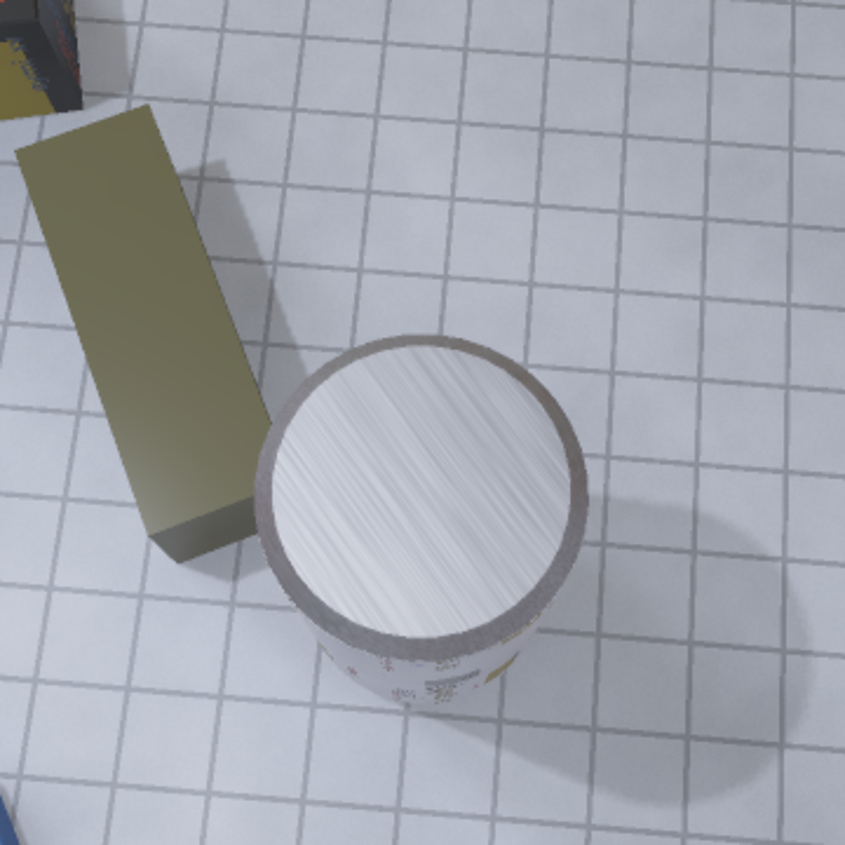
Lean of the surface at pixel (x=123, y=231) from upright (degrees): 90°
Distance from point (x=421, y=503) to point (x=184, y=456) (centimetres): 10.5 cm
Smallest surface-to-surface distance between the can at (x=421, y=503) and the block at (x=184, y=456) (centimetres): 0.6 cm
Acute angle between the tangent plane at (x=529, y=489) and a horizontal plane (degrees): 0°
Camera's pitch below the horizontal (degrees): 74°
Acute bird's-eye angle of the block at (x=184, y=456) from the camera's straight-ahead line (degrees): 20°
